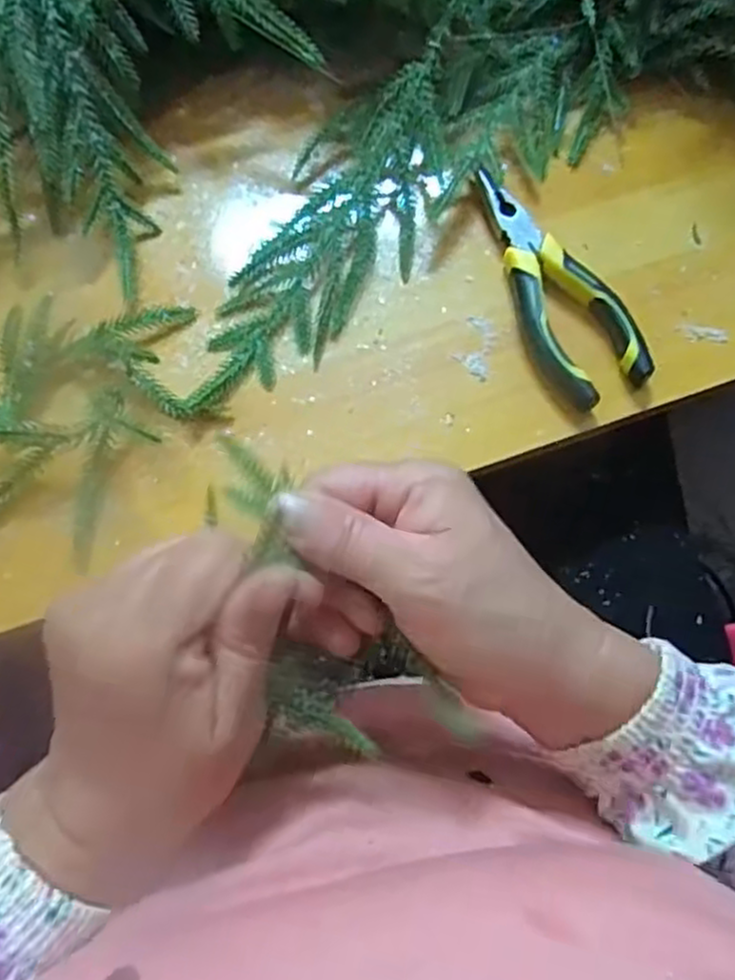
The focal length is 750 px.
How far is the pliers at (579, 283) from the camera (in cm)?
39.9
